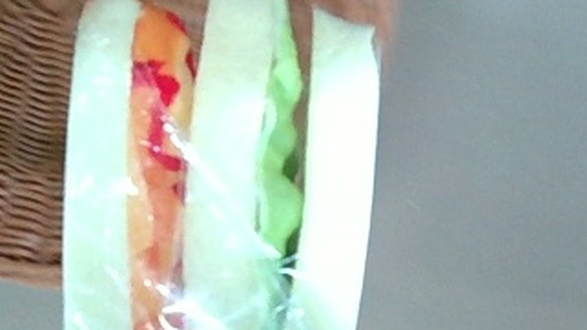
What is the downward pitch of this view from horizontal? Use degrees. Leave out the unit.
60
